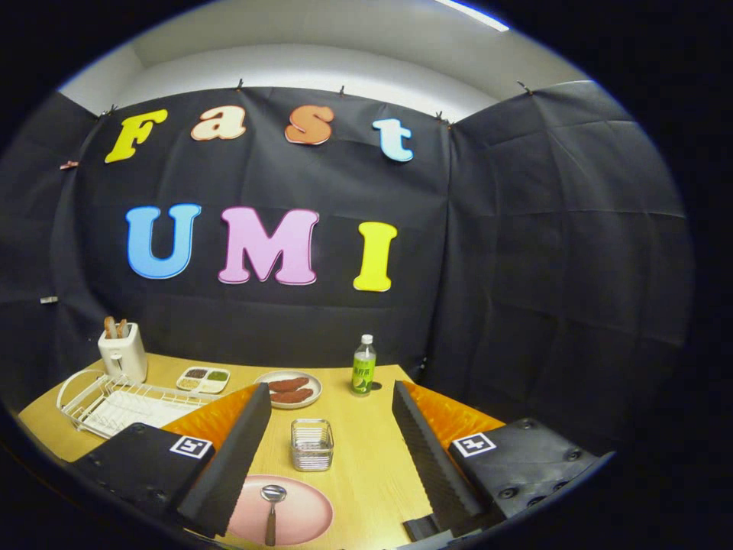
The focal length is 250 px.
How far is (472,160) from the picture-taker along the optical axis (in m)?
0.912

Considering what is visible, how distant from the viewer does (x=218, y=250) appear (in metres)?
0.720

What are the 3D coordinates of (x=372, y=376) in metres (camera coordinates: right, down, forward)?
(0.022, 0.313, 0.622)

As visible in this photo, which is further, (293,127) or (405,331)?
(405,331)

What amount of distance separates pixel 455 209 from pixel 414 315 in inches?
21.82

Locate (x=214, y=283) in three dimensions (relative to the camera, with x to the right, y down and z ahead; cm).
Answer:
(-50.1, 2.9, 72.3)

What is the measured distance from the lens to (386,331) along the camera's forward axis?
38.73 inches

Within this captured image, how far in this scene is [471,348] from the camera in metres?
0.905

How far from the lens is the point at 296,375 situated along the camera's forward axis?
67.1 centimetres

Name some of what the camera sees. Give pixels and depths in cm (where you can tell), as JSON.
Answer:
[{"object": "small wire basket", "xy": [311, 444]}, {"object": "white dish rack", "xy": [108, 400]}, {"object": "pink plate", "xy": [288, 511]}, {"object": "round dish", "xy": [290, 389], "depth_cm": 59.5}, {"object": "white toaster", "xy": [121, 354]}]

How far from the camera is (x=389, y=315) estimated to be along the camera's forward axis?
0.981 metres

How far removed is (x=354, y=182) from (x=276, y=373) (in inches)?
31.63

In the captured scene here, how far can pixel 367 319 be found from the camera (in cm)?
94.2

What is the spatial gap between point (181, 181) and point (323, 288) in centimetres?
70.2

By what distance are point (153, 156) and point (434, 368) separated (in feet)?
5.267

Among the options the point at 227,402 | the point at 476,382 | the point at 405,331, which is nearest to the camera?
the point at 227,402

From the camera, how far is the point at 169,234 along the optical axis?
651mm

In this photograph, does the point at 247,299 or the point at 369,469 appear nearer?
the point at 369,469
